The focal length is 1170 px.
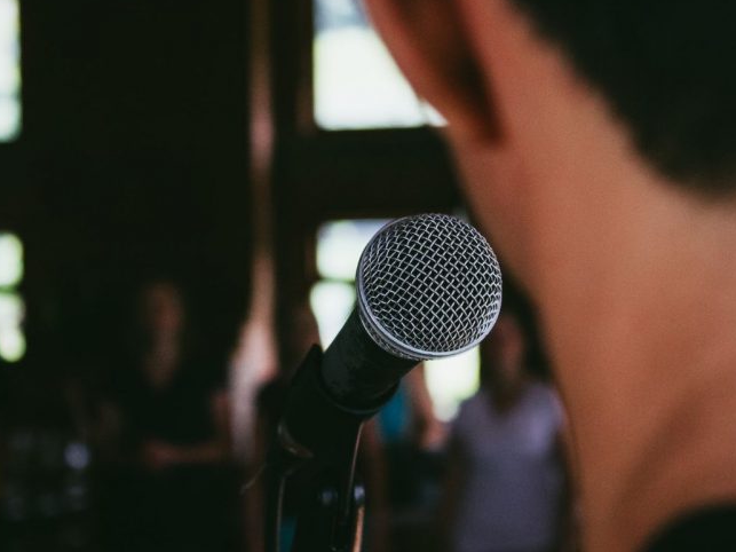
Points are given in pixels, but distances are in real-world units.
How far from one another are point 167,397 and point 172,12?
496cm

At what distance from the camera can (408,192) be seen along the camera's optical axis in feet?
31.0

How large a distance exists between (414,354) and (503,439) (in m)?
2.82

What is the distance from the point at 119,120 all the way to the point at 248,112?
0.90m

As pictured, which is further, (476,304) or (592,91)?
(476,304)

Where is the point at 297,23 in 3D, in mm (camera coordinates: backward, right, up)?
(-9906, -598, 2124)

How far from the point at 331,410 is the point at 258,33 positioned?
8111mm

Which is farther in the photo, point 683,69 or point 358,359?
point 358,359

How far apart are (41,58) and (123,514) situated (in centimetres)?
557

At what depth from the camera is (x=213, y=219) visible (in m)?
8.10

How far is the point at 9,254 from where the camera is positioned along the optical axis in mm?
10358

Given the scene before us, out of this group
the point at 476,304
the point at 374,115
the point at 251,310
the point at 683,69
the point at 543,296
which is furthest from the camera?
the point at 374,115

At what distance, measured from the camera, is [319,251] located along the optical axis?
9.83m

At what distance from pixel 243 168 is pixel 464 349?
303 inches

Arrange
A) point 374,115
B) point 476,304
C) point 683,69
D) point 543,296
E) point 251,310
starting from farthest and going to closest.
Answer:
point 374,115
point 251,310
point 476,304
point 543,296
point 683,69

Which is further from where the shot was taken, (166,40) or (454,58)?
(166,40)

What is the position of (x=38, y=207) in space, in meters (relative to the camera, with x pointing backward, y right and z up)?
(-8.86, -2.51, 0.52)

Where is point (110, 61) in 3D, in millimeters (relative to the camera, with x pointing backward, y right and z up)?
(-8156, -1797, 1498)

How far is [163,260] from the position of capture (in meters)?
8.00

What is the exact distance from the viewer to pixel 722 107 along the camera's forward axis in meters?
0.41

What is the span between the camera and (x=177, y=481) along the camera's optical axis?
3.63 m

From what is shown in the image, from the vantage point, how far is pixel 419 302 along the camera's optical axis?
25.6 inches

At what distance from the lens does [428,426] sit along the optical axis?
4.66 m
